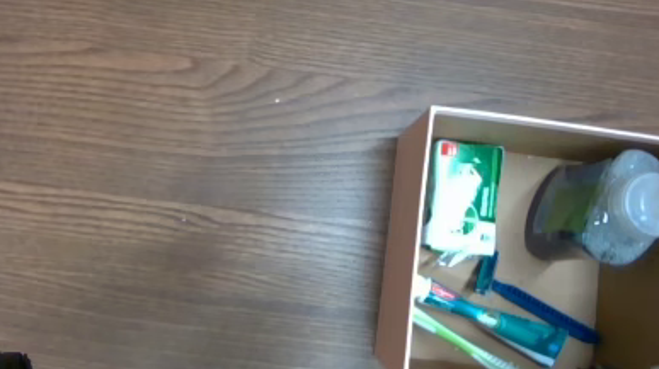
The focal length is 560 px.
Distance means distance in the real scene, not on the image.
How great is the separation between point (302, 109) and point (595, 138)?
0.224 m

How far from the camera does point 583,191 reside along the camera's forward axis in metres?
0.399

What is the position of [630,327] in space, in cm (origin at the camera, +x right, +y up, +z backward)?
(22.7, -10.8, -42.0)

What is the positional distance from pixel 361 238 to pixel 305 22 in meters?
0.190

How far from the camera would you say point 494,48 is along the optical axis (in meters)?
0.487

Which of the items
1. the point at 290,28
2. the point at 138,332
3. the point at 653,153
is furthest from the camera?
the point at 290,28

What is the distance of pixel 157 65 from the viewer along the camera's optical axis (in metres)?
0.458

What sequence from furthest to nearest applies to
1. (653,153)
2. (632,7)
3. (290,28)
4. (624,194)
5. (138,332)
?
(632,7), (290,28), (138,332), (653,153), (624,194)

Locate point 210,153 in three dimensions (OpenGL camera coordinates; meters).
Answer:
(-0.098, 0.025, -0.454)

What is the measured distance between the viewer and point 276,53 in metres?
0.468

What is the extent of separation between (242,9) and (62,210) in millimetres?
223

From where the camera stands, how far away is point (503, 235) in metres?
0.469

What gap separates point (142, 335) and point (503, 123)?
0.316 meters

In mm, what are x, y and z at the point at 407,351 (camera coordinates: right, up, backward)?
(50, -107, -356)

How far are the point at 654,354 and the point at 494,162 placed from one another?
176mm

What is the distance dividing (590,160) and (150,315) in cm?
37.9

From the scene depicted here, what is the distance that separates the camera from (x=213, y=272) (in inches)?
17.44

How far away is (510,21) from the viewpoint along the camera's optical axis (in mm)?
491

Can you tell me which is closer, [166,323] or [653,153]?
[653,153]

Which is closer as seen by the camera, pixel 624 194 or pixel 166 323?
pixel 624 194

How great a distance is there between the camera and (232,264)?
0.445 metres

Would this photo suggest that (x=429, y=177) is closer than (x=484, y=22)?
Yes

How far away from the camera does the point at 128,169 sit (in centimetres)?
44.7
